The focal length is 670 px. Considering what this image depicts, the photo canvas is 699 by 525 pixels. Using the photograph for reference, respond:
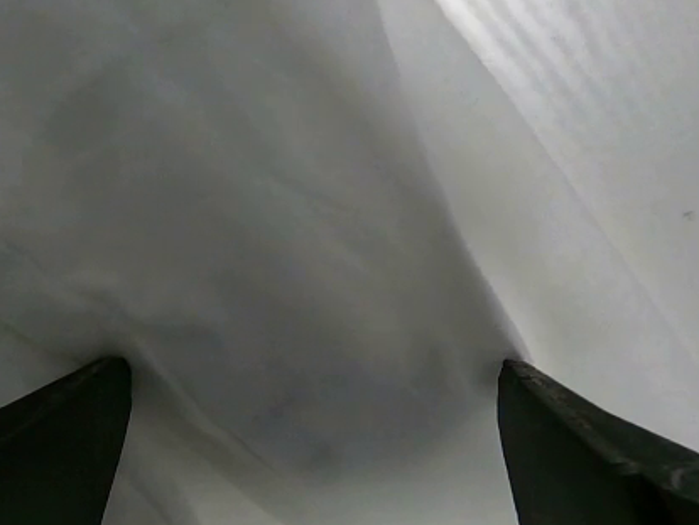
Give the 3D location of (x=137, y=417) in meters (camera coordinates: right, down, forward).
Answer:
(-0.050, 0.037, 0.154)

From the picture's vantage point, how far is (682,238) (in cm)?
15.2

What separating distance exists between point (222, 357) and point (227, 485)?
0.134 feet

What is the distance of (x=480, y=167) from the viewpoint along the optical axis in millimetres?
139

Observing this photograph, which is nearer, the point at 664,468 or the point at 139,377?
the point at 664,468

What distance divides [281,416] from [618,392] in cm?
8.7

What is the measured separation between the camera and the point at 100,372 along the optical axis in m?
0.131

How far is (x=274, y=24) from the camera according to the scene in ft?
0.403

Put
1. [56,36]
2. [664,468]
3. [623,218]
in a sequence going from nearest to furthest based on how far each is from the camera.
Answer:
[664,468], [56,36], [623,218]

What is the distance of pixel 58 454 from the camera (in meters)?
0.110

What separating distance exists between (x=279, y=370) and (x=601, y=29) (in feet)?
0.320

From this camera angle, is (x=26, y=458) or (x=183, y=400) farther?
(x=183, y=400)

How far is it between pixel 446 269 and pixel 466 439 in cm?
5.1

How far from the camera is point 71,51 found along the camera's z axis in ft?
0.396

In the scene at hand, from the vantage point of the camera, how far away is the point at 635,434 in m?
0.098

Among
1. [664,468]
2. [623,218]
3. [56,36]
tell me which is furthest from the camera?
[623,218]

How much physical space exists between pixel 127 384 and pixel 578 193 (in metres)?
0.107

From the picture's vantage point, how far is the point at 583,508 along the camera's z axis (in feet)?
0.313

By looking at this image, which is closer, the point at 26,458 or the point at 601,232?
the point at 26,458

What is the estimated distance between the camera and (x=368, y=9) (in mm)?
123

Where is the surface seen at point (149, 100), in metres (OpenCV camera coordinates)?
(-0.038, -0.031, 0.127)

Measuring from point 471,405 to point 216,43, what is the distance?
0.338 ft

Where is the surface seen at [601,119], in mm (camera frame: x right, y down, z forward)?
(51, -29, 137)
